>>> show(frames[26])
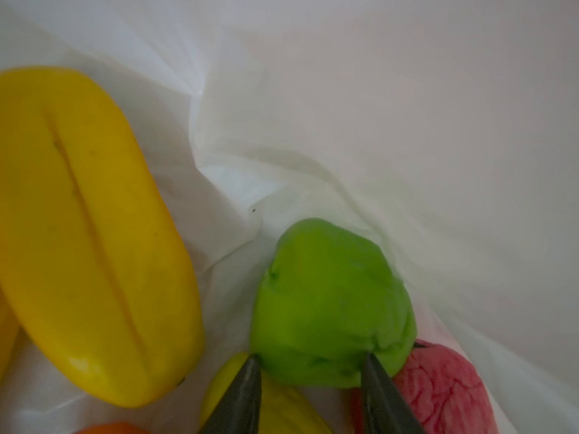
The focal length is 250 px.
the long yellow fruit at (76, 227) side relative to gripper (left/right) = left
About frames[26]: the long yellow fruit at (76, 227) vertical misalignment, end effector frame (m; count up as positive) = +0.05
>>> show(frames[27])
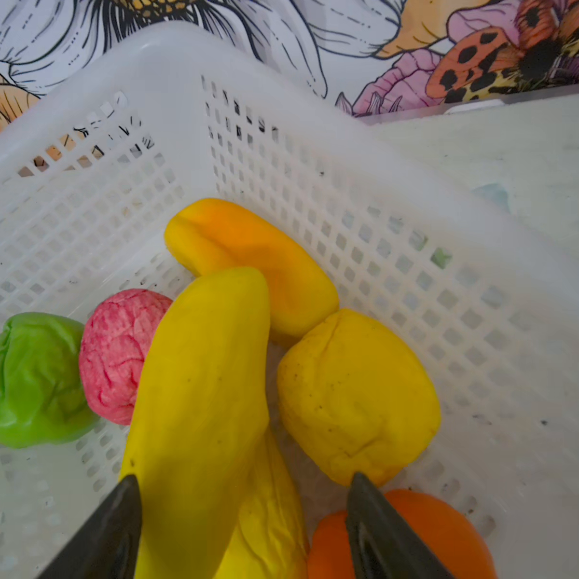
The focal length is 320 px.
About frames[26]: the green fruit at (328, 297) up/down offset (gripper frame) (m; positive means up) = +0.02
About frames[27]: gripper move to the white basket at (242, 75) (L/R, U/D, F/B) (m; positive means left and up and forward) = [+0.00, +0.11, +0.13]
